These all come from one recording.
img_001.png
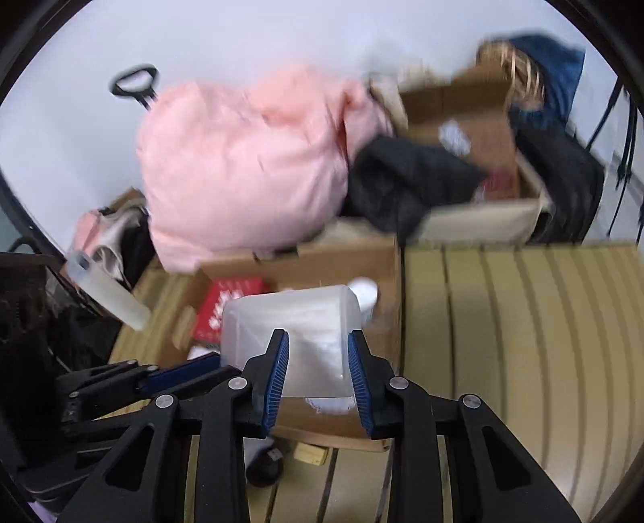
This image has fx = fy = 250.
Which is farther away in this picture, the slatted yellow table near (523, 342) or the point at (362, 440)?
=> The slatted yellow table near (523, 342) is the farther one.
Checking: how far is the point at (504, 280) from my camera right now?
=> Estimated at 9.7 inches.
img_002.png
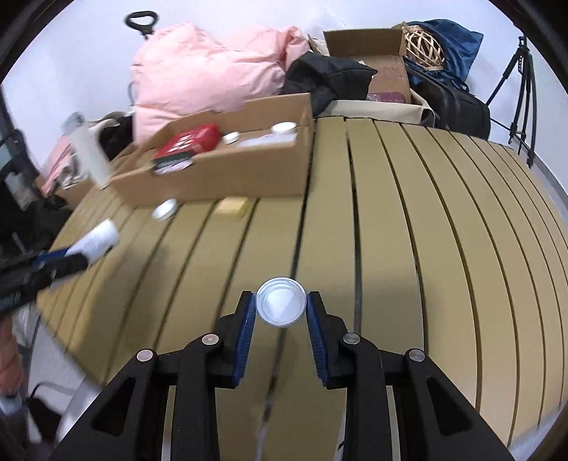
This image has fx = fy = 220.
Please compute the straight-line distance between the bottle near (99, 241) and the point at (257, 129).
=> About 13.4 inches.
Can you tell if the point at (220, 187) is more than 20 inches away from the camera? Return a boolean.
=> False
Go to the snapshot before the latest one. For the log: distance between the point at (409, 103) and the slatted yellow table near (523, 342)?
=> Estimated: 14.4 inches.
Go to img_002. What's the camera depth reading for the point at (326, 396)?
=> Looks like 4.7 inches.
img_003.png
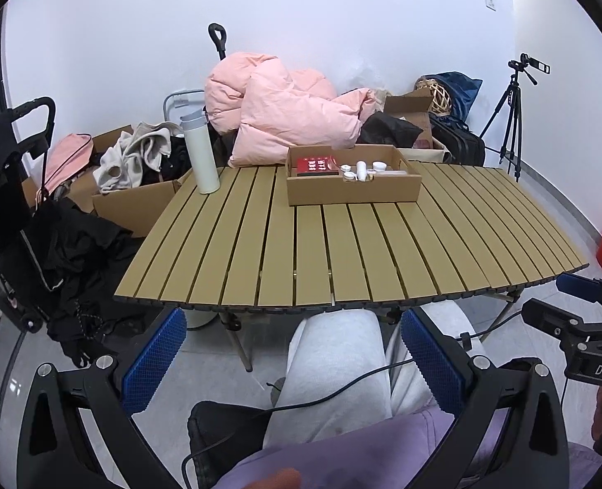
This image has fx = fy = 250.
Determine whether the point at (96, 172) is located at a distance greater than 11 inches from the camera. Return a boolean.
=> True
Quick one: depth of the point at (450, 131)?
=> 30.8 inches.
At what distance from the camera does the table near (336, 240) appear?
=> I'd say 18.4 inches.
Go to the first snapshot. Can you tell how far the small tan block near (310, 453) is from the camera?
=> Somewhere near 8.0 inches.
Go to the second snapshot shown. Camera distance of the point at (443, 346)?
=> 4.8 inches from the camera.
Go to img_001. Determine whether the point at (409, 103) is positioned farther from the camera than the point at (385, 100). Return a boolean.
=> False
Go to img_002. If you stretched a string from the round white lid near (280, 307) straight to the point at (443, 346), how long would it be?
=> Roughly 5.4 inches.
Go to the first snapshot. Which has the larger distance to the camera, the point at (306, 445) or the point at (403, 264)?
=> The point at (403, 264), by depth.
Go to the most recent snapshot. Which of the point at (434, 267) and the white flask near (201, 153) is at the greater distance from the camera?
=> Probably the white flask near (201, 153).
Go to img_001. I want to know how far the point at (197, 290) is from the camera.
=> Its depth is about 14.3 inches.
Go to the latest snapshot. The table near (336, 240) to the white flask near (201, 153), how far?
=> I get 15.2 inches.
